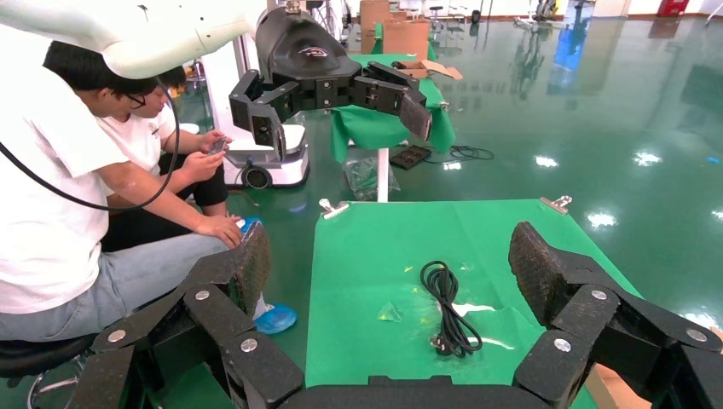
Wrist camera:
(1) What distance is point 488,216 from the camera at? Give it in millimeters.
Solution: 939 mm
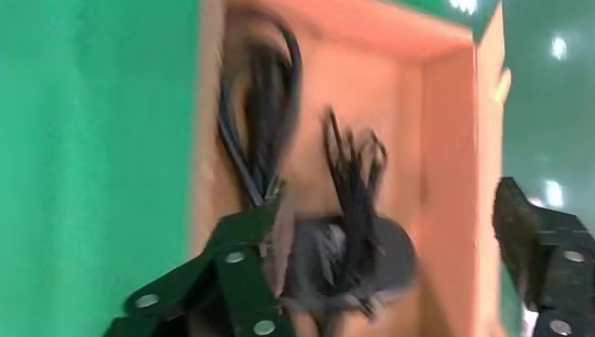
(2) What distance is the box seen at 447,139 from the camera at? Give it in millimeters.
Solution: 349 mm
